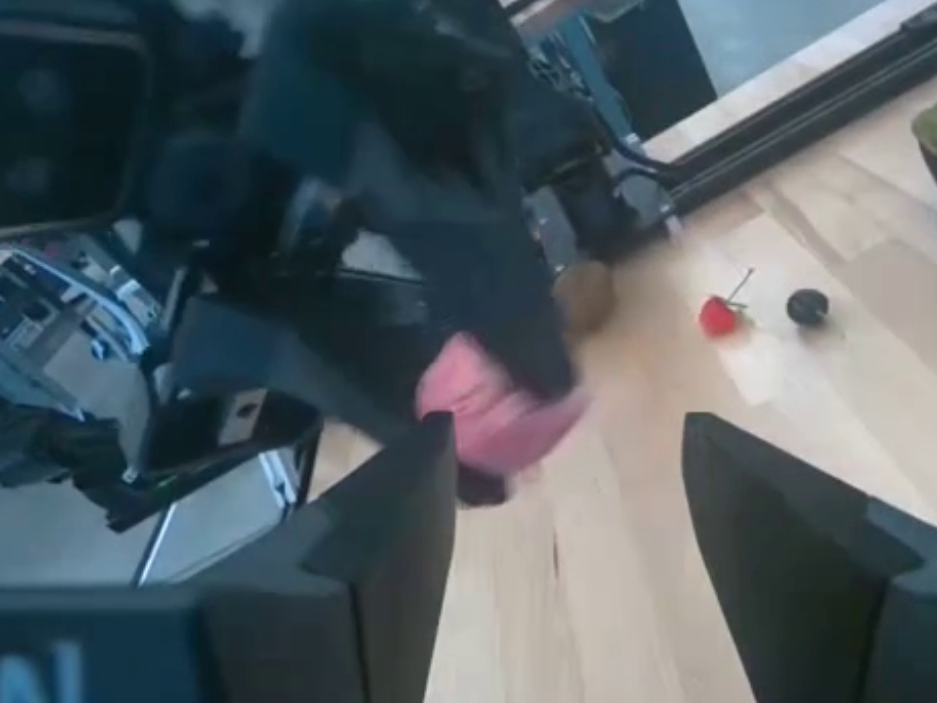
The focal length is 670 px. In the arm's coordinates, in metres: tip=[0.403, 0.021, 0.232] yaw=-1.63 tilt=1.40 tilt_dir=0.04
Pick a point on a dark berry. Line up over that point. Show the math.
Dark berry: pixel (806, 306)
Where the gripper would land: below the picture
Gap right in the picture ~ 0.078 m
Gap up in the picture ~ 0.277 m
Picture right, in the arm's axes = (cos(yaw), sin(yaw)) = (cos(-1.63), sin(-1.63)) = (-0.059, -0.998)
Picture up, in the arm's axes = (-sin(yaw), cos(yaw)) = (0.998, -0.059)
Move = gap right * picture right + gap up * picture up = 0.078 * (-0.059, -0.998) + 0.277 * (0.998, -0.059) = (0.272, -0.094) m
New position = tip + move = (0.403, 0.021) + (0.272, -0.094) = (0.675, -0.073) m
Length of the move = sqrt(0.272**2 + (-0.094)**2) = 0.288 m
Lined up already (within 0.02 m)? 0.288 >= 0.02, so no
